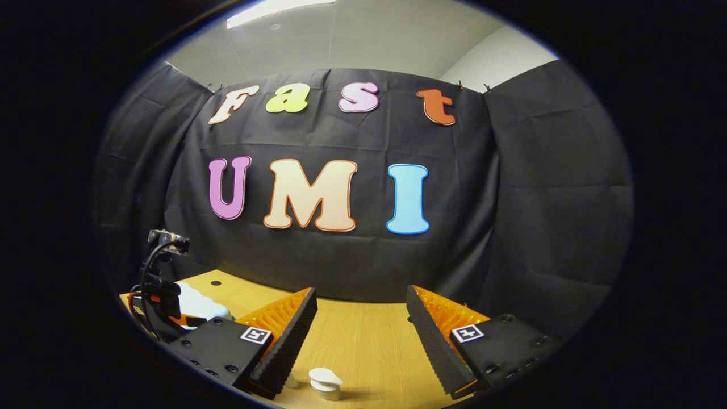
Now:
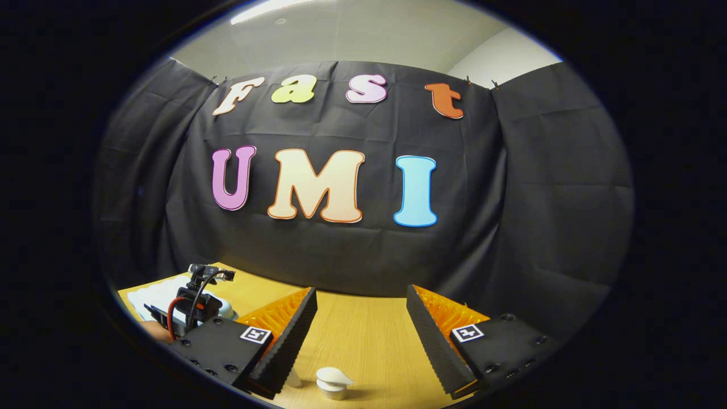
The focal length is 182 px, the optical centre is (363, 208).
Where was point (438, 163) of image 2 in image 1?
[429, 170]
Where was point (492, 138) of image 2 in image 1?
[484, 143]
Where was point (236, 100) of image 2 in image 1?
[231, 109]
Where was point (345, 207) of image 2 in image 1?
[338, 216]
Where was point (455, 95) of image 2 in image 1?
[447, 101]
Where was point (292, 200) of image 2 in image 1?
[287, 210]
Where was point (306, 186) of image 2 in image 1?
[300, 195]
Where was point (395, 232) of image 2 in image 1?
[388, 240]
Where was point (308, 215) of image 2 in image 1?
[302, 224]
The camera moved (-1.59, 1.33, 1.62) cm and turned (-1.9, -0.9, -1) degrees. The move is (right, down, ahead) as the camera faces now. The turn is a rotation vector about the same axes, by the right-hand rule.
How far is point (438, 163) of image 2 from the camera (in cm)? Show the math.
Same point in image 1: (429, 170)
Lens distortion: too large to triangulate
Depth ≈ 67.6 cm
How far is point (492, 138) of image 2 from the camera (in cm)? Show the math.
Same point in image 1: (484, 143)
Lens distortion: too large to triangulate
Depth ≈ 67.4 cm
